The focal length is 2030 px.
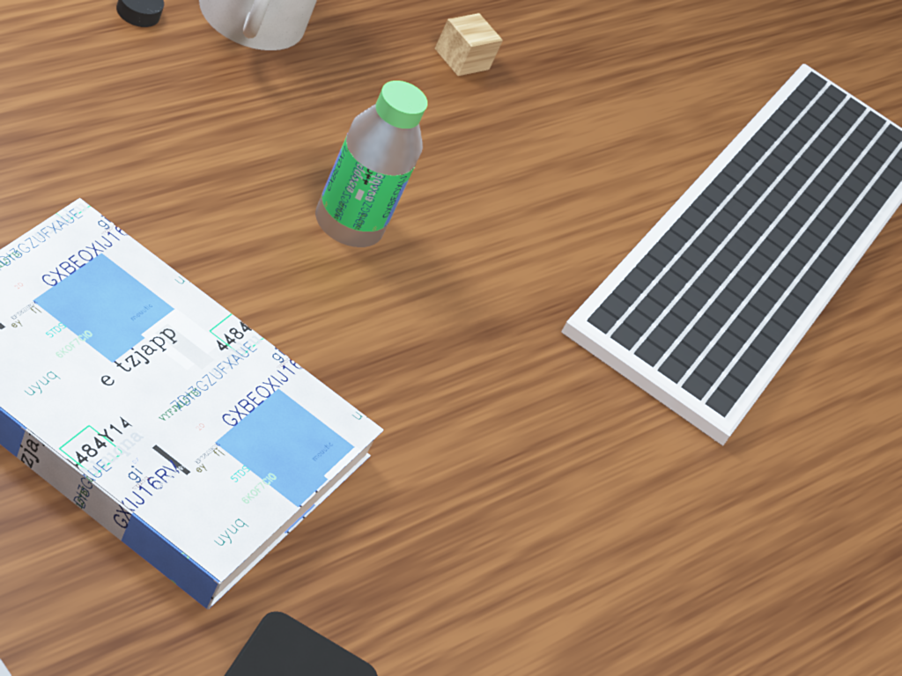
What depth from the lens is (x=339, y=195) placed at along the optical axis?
1.313m

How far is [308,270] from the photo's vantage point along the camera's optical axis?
4.282ft

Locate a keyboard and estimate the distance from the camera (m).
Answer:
(748, 255), 1.454 m

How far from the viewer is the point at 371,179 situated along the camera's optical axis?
4.243ft

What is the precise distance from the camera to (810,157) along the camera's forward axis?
1.560 meters

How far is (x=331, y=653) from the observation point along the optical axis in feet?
3.601

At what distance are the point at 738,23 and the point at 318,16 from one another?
389 mm

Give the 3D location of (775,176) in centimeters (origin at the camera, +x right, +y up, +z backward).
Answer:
(24.4, 12.1, -152.6)

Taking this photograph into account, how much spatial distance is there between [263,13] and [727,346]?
386 millimetres

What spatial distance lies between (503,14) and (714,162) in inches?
8.08

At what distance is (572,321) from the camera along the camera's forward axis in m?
1.340

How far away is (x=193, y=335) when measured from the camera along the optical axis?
47.07 inches

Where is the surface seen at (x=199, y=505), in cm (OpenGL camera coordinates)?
(-13.8, -9.2, -111.2)

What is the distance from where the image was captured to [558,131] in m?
1.498

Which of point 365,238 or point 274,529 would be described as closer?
point 274,529

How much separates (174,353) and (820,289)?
1.659 feet

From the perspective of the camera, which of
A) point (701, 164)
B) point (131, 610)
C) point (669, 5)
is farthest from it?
point (669, 5)

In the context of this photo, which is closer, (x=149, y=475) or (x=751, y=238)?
(x=149, y=475)

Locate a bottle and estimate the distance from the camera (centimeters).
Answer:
(373, 167), 128.7 centimeters
